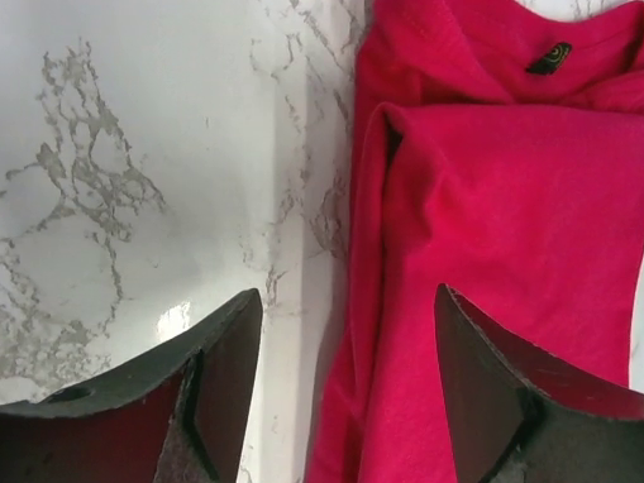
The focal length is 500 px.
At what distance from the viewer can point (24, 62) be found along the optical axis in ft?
0.402

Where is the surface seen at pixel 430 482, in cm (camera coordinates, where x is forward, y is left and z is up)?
(19.9, -4.4, -9.8)

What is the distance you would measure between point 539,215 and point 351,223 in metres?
0.084

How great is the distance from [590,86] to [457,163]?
0.126 meters

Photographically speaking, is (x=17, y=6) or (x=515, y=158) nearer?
(x=17, y=6)

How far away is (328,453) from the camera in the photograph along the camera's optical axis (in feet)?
0.641

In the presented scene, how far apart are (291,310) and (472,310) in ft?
0.257

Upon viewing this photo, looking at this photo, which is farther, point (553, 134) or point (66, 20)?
point (553, 134)

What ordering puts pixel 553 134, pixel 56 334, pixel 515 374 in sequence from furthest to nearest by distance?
1. pixel 553 134
2. pixel 56 334
3. pixel 515 374

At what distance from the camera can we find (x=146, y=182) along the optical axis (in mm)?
145

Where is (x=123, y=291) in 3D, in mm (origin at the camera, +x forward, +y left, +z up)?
(149, 58, -15)

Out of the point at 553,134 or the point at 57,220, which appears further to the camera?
the point at 553,134

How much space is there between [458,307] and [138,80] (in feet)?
0.343

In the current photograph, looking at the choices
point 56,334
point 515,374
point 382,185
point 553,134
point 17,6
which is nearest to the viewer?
point 515,374

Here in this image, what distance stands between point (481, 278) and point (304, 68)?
10.4cm

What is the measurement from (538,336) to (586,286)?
4.3cm

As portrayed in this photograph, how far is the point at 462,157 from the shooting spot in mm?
164

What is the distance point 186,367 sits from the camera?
8.8 centimetres

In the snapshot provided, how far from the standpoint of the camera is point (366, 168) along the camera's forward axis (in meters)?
0.162

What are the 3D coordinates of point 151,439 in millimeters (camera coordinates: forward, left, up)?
(70, 24, -27)

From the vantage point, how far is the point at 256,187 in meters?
0.164

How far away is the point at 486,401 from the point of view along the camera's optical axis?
9.2cm

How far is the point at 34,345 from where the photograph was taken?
5.50 inches
